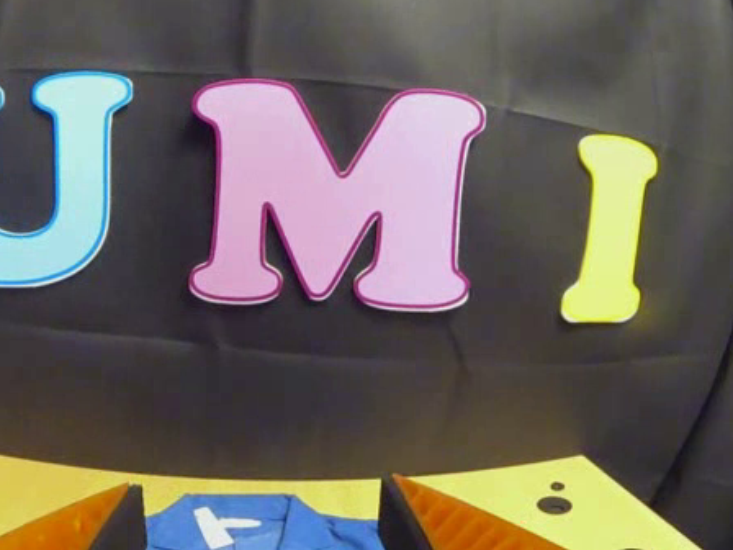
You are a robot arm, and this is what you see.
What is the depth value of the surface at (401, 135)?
59.5 cm
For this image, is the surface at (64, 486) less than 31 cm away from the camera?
No
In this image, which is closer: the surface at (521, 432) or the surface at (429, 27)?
The surface at (429, 27)
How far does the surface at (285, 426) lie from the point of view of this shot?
69.7 cm
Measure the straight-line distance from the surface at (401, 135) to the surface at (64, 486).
71.7 cm
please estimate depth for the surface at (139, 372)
64.2 cm
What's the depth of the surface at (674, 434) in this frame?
82.5 cm
